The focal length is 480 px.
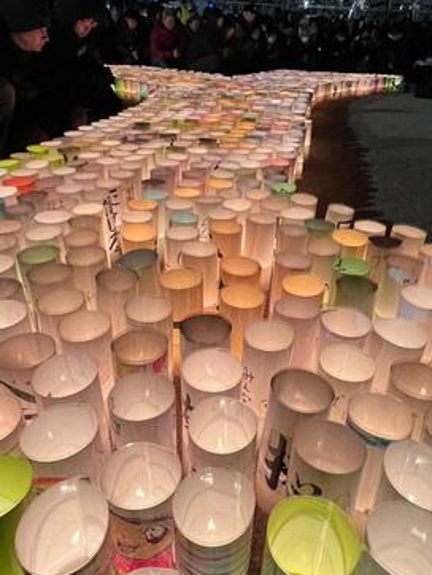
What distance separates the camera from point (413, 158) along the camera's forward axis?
396cm

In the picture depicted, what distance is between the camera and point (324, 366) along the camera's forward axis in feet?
3.59

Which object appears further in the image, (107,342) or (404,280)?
(404,280)

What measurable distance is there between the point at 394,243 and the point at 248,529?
1.14 metres

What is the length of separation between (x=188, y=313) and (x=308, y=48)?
10036 mm

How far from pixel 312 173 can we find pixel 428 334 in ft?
8.10

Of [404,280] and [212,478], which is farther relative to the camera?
[404,280]

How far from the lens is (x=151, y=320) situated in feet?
3.95

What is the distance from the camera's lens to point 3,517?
2.53 ft

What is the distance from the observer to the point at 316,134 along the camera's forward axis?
462 centimetres

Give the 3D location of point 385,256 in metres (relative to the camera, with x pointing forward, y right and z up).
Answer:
(1.55, 0.55, 0.11)

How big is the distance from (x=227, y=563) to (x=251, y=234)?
3.78 feet

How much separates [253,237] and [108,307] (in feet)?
2.05

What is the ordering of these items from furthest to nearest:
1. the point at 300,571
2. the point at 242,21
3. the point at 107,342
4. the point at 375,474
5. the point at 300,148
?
1. the point at 242,21
2. the point at 300,148
3. the point at 107,342
4. the point at 375,474
5. the point at 300,571

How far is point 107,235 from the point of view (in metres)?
1.87

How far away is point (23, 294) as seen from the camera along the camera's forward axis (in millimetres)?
1390

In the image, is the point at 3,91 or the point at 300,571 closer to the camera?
the point at 300,571

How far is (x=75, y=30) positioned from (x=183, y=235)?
11.8 feet

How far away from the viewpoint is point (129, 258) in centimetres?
146

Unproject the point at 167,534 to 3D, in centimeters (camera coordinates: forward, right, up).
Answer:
(84, -8, -40)

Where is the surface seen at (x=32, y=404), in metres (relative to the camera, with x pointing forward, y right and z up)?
(1.09, -0.39, -0.25)

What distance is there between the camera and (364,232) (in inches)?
65.5

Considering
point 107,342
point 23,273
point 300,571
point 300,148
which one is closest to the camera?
point 300,571
